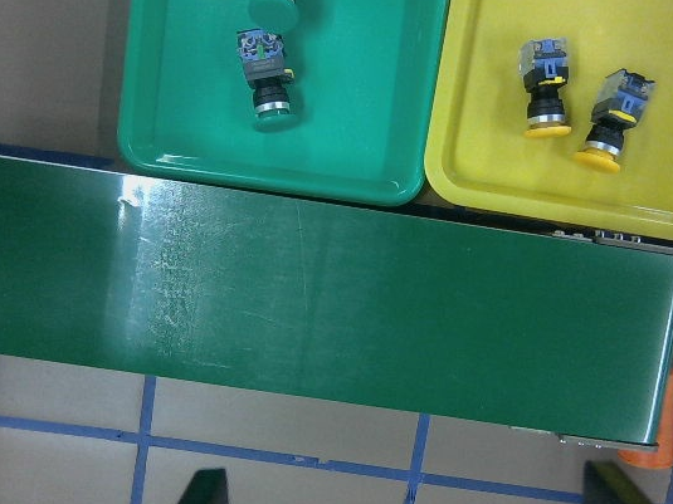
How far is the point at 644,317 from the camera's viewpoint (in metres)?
0.442

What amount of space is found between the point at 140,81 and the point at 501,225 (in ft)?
1.070

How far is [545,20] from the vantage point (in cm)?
49.6

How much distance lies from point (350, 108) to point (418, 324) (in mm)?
195

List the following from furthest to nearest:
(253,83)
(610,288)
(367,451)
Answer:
(367,451) > (253,83) > (610,288)

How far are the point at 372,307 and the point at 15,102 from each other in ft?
1.162

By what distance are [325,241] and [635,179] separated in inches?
11.08

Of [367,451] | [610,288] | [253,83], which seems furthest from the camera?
[367,451]

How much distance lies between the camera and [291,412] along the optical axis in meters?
0.524

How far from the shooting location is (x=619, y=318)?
44.2 centimetres

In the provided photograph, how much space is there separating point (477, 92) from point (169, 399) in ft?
1.254

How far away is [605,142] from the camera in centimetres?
47.0

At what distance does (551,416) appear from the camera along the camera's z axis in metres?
0.447

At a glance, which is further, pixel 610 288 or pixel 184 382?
pixel 184 382

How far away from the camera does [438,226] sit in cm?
44.2

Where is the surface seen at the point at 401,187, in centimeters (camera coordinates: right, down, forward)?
(5.5, -5.4, 48.9)

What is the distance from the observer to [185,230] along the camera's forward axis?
1.467 ft

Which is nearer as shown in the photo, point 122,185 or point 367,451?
point 122,185

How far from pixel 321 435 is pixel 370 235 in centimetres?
20.0

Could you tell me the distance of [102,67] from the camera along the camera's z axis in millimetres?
510

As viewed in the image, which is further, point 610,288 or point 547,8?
point 547,8

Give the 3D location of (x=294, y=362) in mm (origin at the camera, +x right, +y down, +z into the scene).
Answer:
(-32, 85, 450)

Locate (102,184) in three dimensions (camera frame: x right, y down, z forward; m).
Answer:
(-0.175, -0.051, 0.446)
